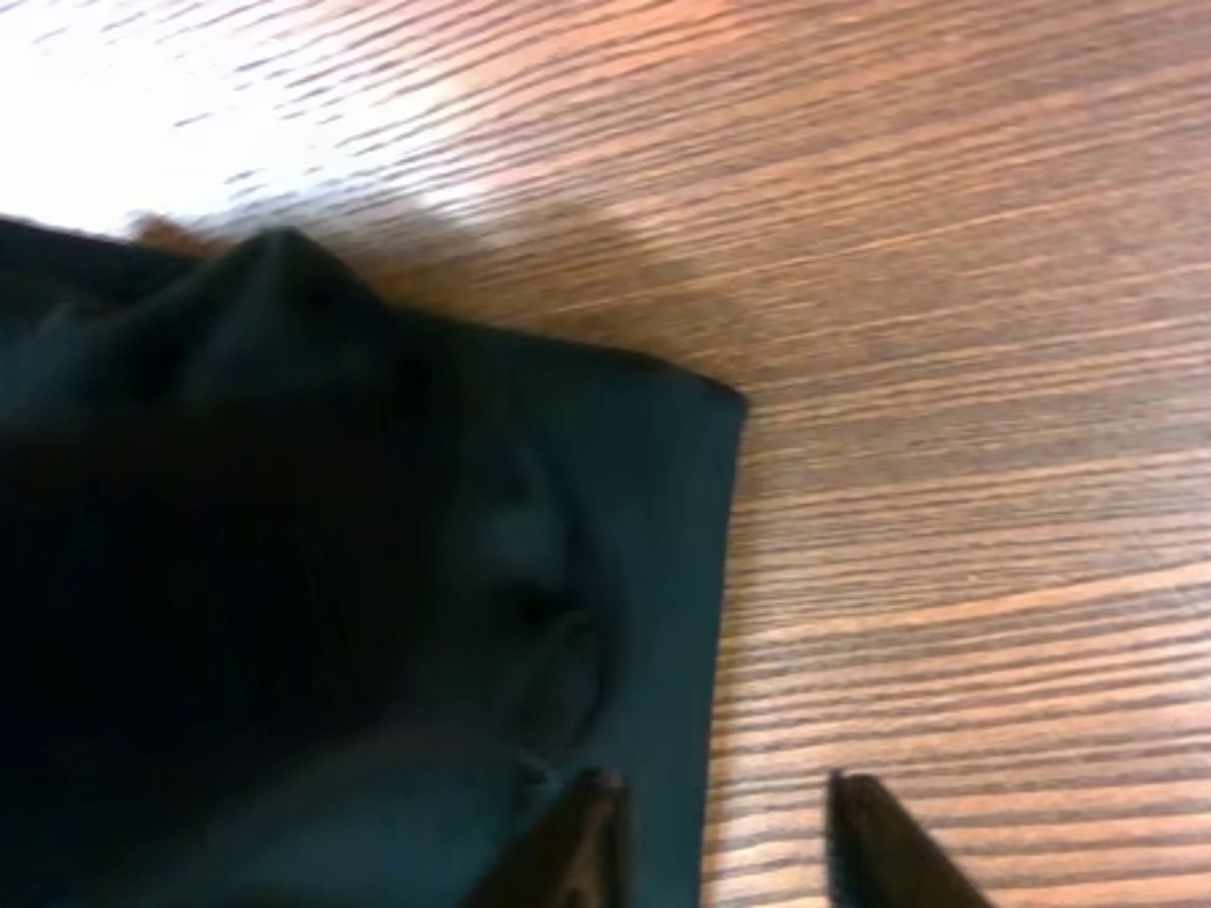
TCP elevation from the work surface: 10.3cm.
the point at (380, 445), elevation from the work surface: 2.4cm.
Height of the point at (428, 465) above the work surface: 1.8cm.
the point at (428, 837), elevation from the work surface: 2.2cm.
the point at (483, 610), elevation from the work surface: 2.1cm.
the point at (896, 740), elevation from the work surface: 0.0cm.
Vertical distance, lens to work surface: 18.2cm.
